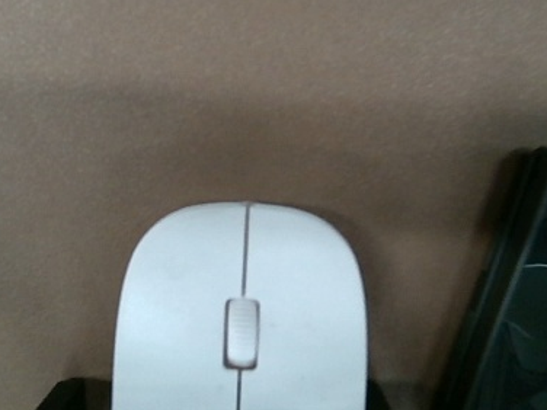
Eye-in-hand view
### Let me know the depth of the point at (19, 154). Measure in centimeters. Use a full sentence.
Along the camera's viewing axis, the point at (19, 154) is 13.1 centimetres out.

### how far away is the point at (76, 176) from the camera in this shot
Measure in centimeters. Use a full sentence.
From the viewpoint of this photo, the point at (76, 176) is 13.2 centimetres away.

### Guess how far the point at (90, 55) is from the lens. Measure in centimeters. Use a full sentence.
The point at (90, 55) lies at roughly 12.7 centimetres from the camera.

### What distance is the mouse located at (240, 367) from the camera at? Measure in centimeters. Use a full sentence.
From where the picture was taken, the mouse located at (240, 367) is about 11.4 centimetres away.

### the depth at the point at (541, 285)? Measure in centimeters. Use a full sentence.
The range from the camera to the point at (541, 285) is 12.7 centimetres.

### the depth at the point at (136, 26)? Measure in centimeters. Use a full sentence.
The estimated depth of the point at (136, 26) from the camera is 12.6 centimetres.

